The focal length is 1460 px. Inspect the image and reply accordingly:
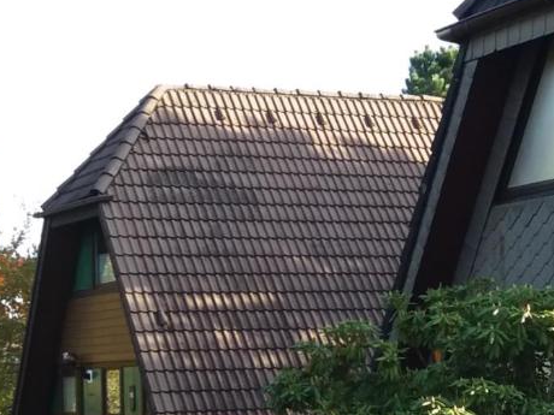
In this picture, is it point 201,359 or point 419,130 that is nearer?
point 201,359

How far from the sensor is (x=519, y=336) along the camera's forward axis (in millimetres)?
9953

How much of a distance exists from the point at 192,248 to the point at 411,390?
472 inches

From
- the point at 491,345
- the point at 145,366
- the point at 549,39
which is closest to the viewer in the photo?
the point at 491,345

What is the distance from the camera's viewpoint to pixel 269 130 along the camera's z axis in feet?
81.0

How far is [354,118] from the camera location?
2586 cm

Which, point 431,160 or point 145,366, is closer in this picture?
point 431,160

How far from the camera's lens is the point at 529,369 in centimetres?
1032

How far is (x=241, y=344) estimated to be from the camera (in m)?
21.4

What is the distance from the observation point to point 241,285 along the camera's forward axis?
22.2 metres

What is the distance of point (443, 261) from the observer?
14192mm

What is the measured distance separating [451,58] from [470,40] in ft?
143

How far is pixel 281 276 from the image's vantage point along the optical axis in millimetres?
22606

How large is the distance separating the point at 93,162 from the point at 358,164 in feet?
14.8

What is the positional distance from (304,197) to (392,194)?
1.71 m

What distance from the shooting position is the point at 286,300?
2233cm

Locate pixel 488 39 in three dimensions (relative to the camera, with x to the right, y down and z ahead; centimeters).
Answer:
(187, -149, 1298)

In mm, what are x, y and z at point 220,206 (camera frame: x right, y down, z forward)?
(-881, -17, 22974)

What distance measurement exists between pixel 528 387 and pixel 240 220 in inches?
509

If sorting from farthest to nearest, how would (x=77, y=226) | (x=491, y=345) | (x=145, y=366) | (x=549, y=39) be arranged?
(x=77, y=226) > (x=145, y=366) > (x=549, y=39) > (x=491, y=345)

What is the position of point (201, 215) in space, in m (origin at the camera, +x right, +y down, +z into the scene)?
(-1.17, 0.13, 22.61)

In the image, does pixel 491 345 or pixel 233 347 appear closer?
pixel 491 345

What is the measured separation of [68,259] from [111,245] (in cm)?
430
